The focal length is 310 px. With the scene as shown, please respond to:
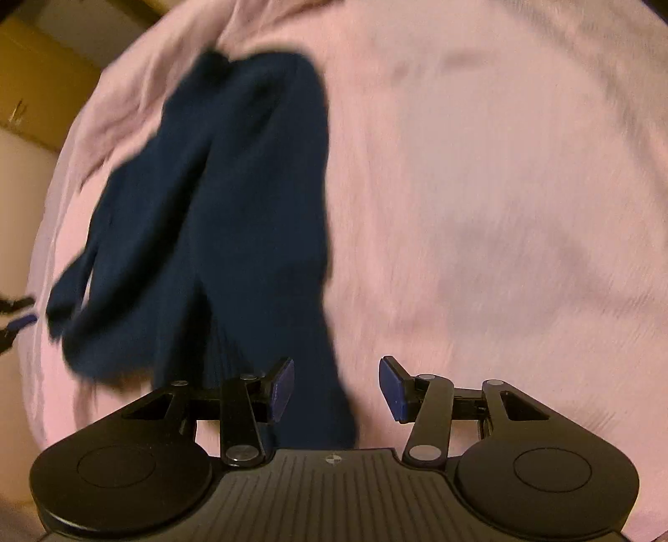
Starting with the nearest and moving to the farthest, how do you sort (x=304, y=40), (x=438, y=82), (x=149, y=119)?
(x=438, y=82) → (x=304, y=40) → (x=149, y=119)

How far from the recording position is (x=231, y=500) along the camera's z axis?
42mm

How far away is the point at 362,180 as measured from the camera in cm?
25.0

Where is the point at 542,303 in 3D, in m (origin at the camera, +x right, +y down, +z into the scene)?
(0.138, 0.009, 0.171)

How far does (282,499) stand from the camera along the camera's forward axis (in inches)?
1.72

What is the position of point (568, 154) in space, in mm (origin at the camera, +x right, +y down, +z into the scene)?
(193, -111, 183)

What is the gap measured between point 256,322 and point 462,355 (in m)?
0.152

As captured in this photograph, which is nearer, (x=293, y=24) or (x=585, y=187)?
(x=585, y=187)

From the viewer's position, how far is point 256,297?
9.48 inches

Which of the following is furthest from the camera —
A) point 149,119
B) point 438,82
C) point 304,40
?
point 149,119

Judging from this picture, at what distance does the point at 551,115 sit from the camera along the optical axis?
0.199 m

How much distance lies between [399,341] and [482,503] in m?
0.166

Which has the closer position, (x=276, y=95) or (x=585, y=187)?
(x=585, y=187)

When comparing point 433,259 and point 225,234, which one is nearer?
point 433,259

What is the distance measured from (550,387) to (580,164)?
6.92 inches

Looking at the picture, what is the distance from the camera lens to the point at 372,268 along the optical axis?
0.745 feet

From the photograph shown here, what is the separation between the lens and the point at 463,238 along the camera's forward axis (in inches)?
8.07

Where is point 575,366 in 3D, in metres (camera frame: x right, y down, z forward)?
(0.158, 0.050, 0.151)

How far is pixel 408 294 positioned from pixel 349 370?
2.59 inches

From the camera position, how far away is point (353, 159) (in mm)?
258

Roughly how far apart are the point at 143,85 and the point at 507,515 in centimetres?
72.6

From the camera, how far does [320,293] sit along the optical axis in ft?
0.759

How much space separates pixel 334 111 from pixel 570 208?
0.786 ft
